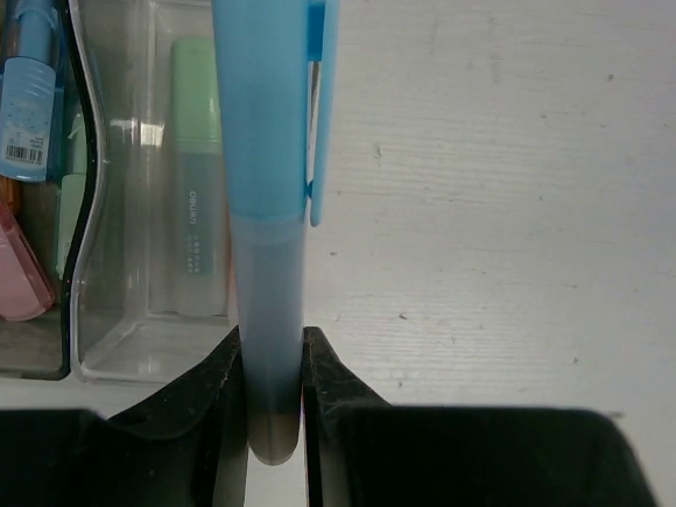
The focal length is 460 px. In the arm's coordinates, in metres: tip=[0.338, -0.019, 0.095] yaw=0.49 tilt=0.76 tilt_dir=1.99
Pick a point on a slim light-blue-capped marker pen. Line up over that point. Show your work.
Slim light-blue-capped marker pen: at (269, 40)
Spot straight below the gripper: (278, 335)
Offset right in the image ≈ -0.001 m
Offset up in the image ≈ 0.063 m
Image right, in the arm's axes = (cos(yaw), sin(yaw)) = (cos(0.49), sin(0.49)) = (0.882, 0.471)
Image up, in the arm's axes = (-sin(yaw), cos(yaw)) = (-0.471, 0.882)
Move = offset right × image right + offset up × image up = -0.001 × (0.882, 0.471) + 0.063 × (-0.471, 0.882) = (-0.031, 0.055) m
Target = tip + move = (0.338, -0.019) + (-0.031, 0.055) = (0.307, 0.036) m
Length of the move = √((-0.031)² + 0.055²) = 0.063 m
Lined up before moving (within 0.02 m)? 0.063 ≥ 0.02, so no
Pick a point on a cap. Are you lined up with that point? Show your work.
Cap: at (196, 115)
Spot straight below the gripper: (278, 335)
Offset right in the image ≈ -0.033 m
Offset up in the image ≈ 0.081 m
Image right, in the arm's axes = (cos(yaw), sin(yaw)) = (cos(0.49), sin(0.49)) = (0.882, 0.471)
Image up, in the arm's axes = (-sin(yaw), cos(yaw)) = (-0.471, 0.882)
Move = offset right × image right + offset up × image up = -0.033 × (0.882, 0.471) + 0.081 × (-0.471, 0.882) = (-0.067, 0.056) m
Target = tip + move = (0.338, -0.019) + (-0.067, 0.056) = (0.271, 0.037) m
Length of the move = √((-0.067)² + 0.056²) = 0.087 m
Lined up (within 0.02 m)? 0.087 ≥ 0.02, so no
